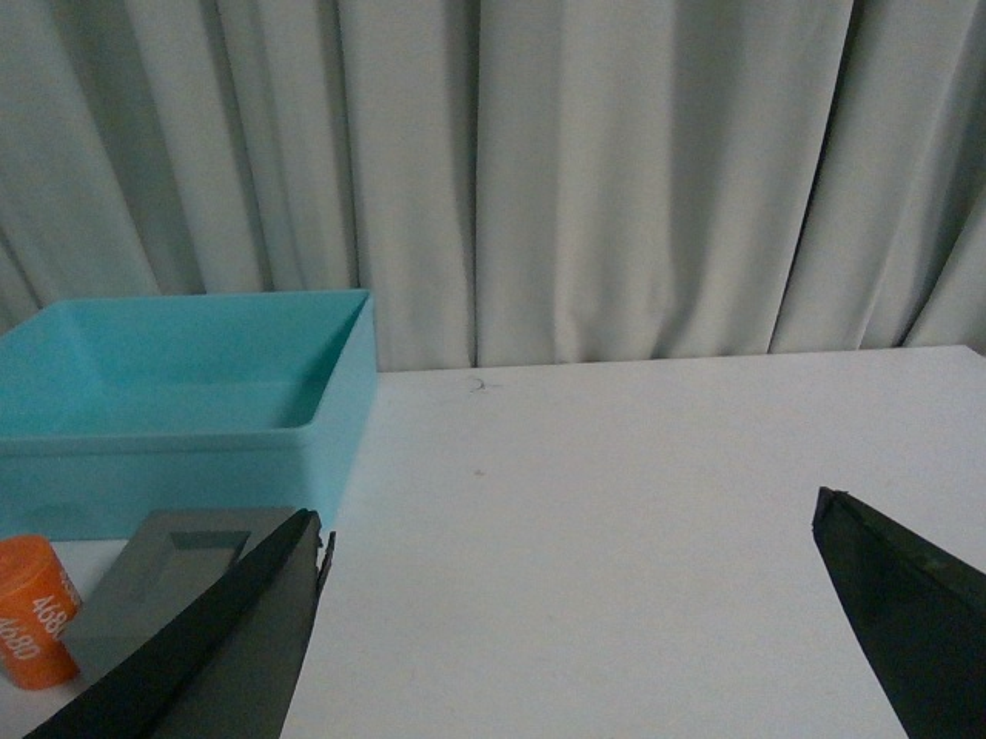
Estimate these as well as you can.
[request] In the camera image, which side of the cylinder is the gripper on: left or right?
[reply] right
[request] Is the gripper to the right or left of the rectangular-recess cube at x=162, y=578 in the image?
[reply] right
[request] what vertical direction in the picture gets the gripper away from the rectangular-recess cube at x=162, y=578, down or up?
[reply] up
